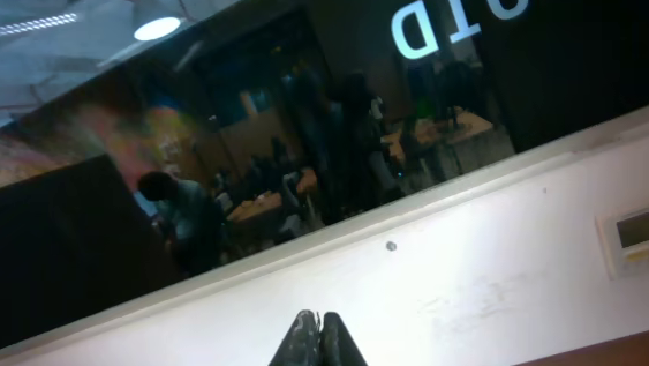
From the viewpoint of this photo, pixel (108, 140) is 79 centimeters away.
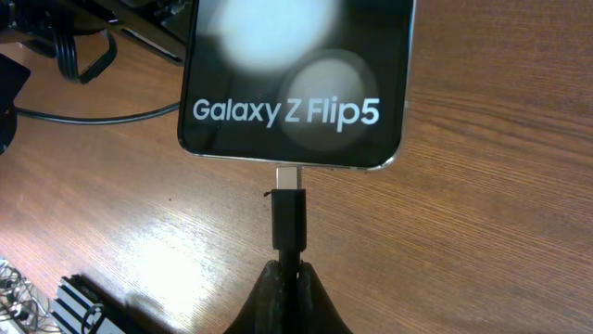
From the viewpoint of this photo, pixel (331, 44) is 8 centimeters away.
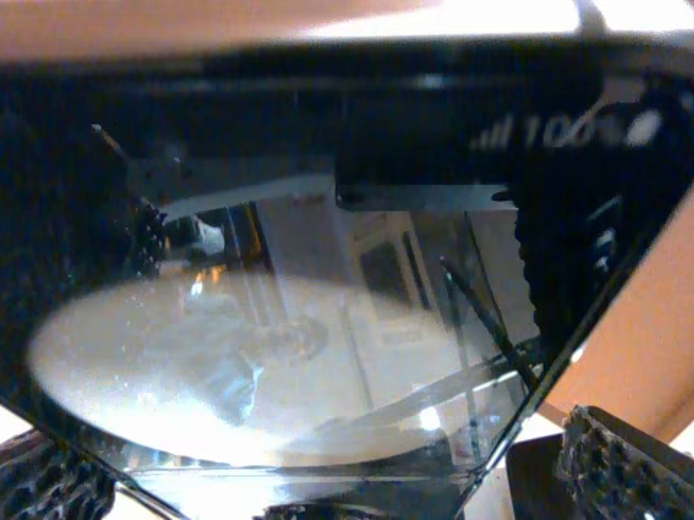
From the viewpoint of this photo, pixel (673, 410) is 87 centimeters away.
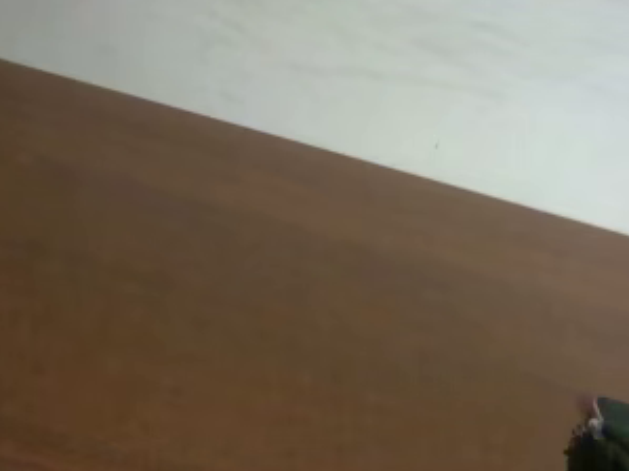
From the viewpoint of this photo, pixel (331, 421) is 35 centimeters away.
